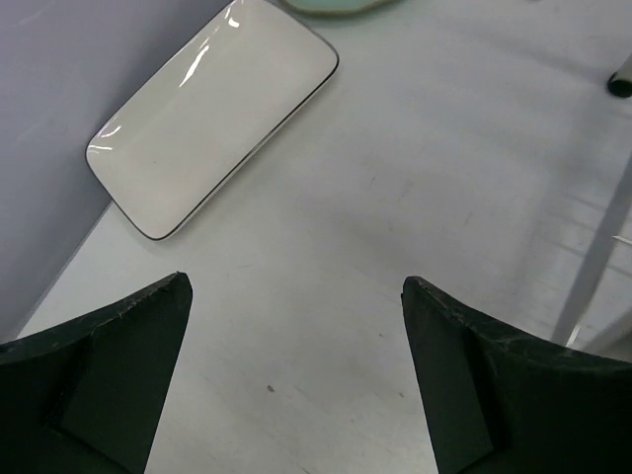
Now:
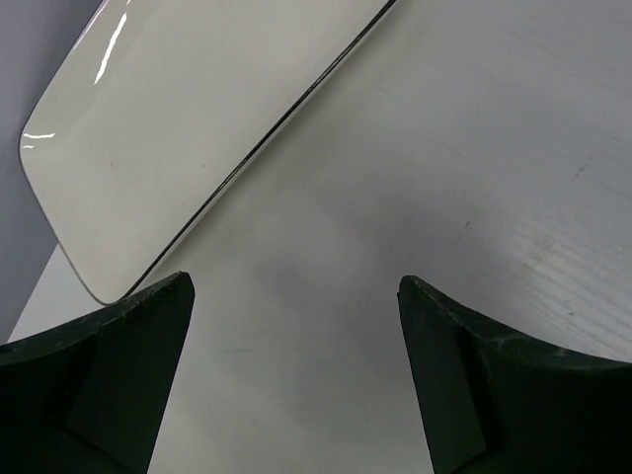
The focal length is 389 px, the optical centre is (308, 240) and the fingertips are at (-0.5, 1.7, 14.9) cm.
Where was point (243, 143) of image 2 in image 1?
[237, 153]
